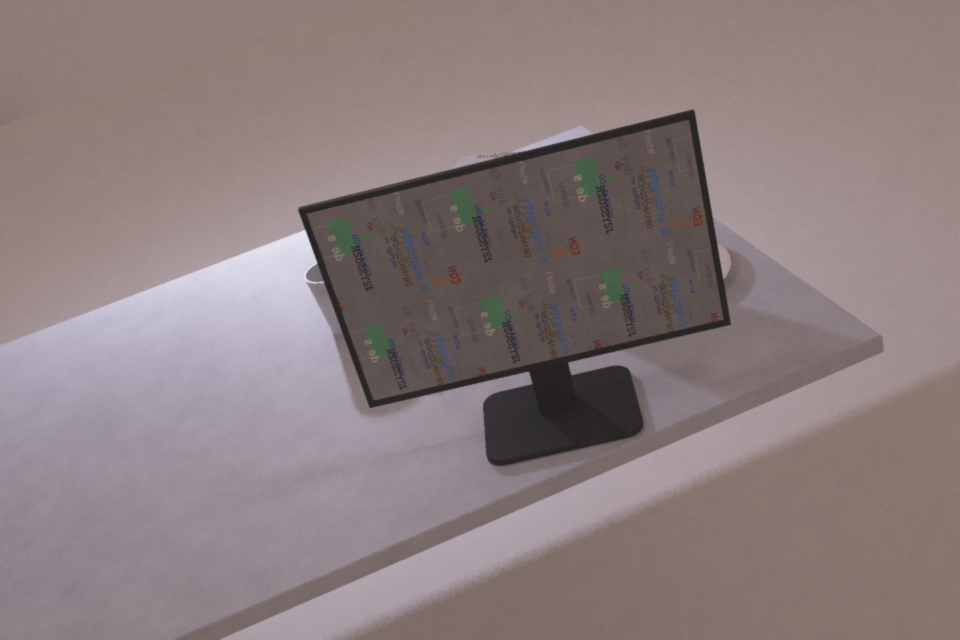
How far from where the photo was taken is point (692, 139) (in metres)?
1.51

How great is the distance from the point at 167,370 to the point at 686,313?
0.96 metres

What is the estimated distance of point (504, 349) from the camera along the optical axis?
1658mm

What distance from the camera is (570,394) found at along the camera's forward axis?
171.2cm

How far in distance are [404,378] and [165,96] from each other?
14.710 ft

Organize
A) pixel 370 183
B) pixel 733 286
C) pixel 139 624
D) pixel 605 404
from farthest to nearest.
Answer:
pixel 370 183, pixel 733 286, pixel 605 404, pixel 139 624

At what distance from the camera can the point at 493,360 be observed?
5.468ft

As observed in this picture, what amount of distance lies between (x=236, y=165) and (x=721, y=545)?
2987 mm

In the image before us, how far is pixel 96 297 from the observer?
4.01 meters

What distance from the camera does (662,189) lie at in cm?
154.7

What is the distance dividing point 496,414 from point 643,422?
0.718 feet

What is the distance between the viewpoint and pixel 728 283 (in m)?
1.91

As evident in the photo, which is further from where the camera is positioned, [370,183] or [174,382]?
[370,183]

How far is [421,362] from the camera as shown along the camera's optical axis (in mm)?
1664

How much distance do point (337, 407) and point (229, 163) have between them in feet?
10.12

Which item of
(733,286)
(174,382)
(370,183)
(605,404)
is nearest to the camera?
(605,404)

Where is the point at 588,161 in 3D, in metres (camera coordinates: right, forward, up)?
(0.136, 1.524, 0.198)

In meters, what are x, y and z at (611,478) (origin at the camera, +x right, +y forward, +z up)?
(0.277, 2.570, -0.334)

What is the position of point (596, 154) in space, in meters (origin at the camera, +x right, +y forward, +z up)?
(0.145, 1.519, 0.206)

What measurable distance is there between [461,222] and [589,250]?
172mm

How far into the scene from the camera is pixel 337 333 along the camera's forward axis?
2084 mm
